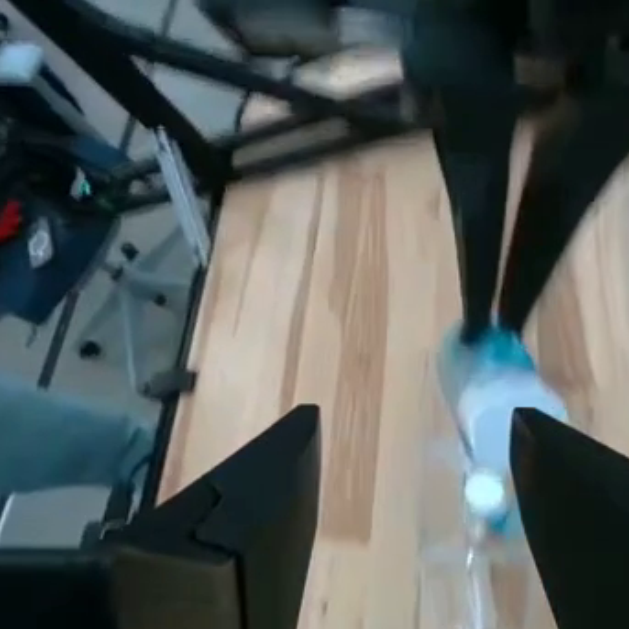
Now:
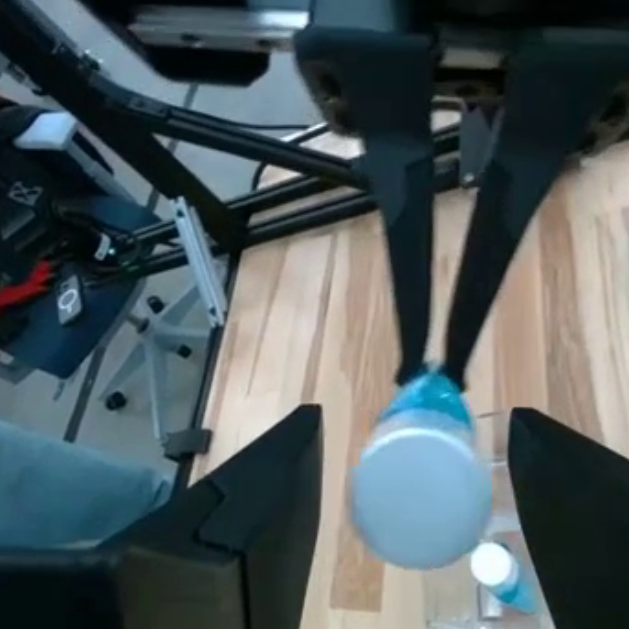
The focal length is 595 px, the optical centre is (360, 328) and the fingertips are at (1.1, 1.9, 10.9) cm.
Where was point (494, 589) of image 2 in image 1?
[484, 517]
